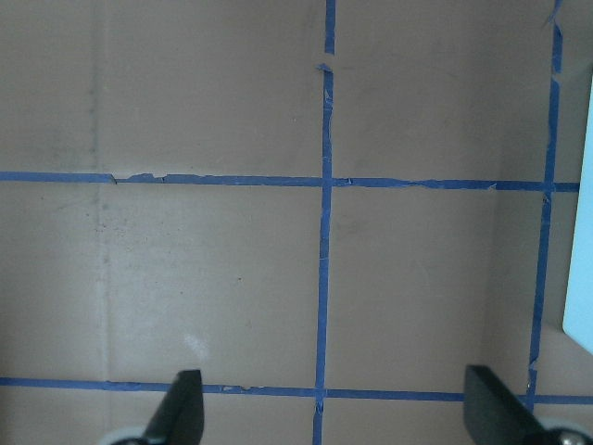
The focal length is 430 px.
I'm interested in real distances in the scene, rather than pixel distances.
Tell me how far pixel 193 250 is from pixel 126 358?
0.494ft

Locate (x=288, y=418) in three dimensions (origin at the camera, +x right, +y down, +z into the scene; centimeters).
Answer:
(-1.6, 23.1, 49.5)

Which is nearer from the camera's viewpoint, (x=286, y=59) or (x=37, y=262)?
(x=286, y=59)

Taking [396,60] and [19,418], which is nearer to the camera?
[396,60]

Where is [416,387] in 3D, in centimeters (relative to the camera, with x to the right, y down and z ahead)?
(13.0, 19.1, 48.6)

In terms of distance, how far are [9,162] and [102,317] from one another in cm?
20.0

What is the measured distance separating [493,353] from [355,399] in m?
0.164

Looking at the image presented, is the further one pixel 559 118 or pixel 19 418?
pixel 19 418

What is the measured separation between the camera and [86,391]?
0.500 meters

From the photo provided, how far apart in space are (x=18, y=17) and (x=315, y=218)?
1.264ft

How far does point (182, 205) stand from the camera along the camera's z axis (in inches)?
18.57

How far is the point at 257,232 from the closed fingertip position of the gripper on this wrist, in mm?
322

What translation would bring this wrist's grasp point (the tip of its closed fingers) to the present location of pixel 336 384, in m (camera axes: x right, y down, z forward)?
(0.029, 0.128, 0.329)

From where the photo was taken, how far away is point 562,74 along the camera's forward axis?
1.460 feet

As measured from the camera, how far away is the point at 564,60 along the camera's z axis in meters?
0.443

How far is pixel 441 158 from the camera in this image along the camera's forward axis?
1.502ft

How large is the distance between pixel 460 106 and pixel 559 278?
218 mm

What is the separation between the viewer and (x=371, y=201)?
46.5 cm

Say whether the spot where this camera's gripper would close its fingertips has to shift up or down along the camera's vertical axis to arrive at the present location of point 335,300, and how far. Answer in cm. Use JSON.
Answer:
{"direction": "down", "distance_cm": 3.1}

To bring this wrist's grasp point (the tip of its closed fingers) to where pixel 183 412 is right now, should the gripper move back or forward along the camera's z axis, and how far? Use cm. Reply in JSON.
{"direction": "back", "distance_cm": 3.7}

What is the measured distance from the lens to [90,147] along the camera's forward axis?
468 mm

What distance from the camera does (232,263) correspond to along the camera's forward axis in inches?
18.79

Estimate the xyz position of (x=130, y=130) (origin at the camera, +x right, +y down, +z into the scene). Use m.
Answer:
(-0.186, -0.097, 0.464)

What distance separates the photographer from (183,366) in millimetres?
493

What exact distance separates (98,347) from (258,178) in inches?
10.63
